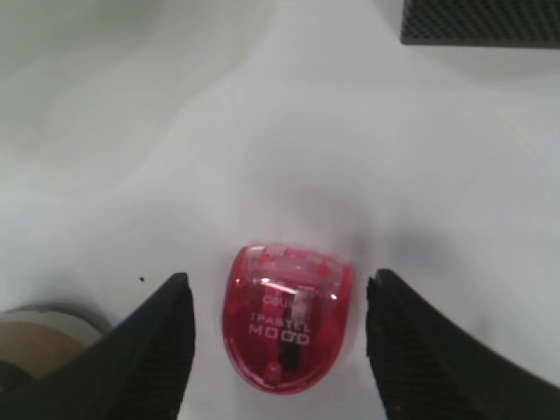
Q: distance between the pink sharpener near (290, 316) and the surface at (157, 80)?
92 millimeters.
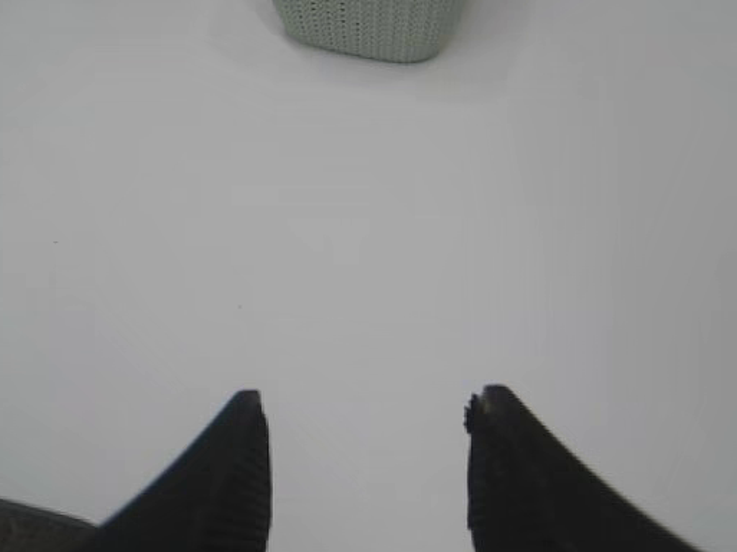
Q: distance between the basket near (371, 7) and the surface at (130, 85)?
173 millimeters.
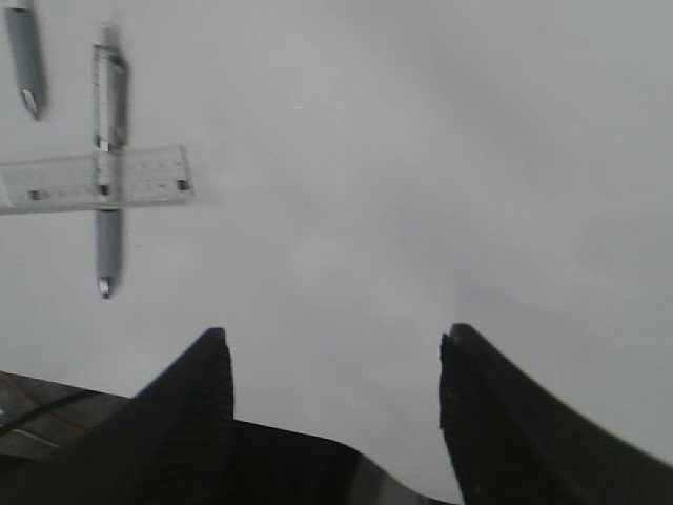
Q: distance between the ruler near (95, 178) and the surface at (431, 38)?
189 millimeters.
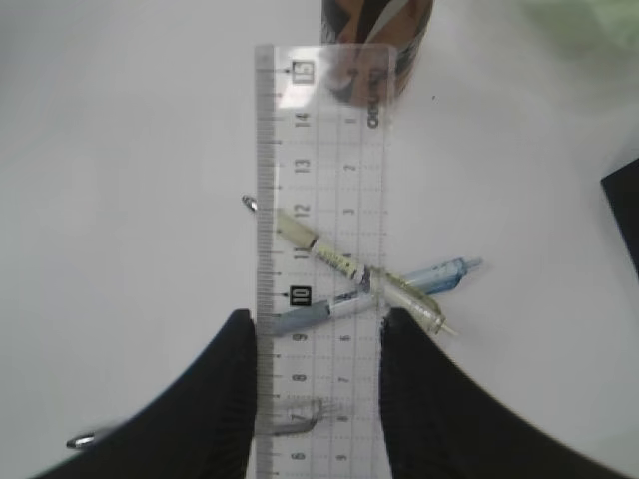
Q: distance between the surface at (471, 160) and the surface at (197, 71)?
188 millimeters.
